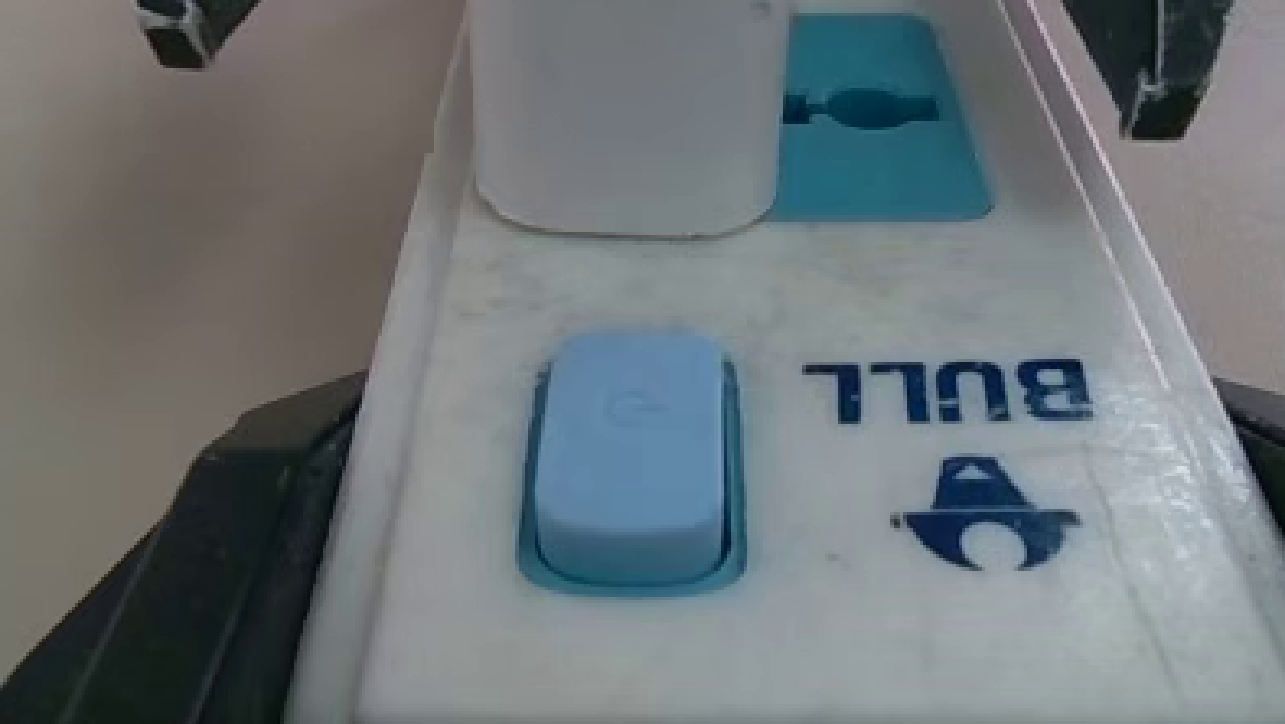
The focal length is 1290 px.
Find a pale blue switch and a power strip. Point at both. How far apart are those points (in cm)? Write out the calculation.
Pale blue switch: pixel (634, 461), depth ≈ 7.4 cm
Power strip: pixel (826, 536), depth ≈ 7.5 cm
Difference in the image plane ≈ 1.2 cm
Depth difference = 7.5 - 7.4 = 0.1 cm
Total distance = sqrt(difference in the image plane^2 + depth difference^2) = sqrt(1.2^2 + 0.1^2) = 1.2 cm
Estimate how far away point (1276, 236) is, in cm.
15.2
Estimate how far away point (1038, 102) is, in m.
0.112
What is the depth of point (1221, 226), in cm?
15.4
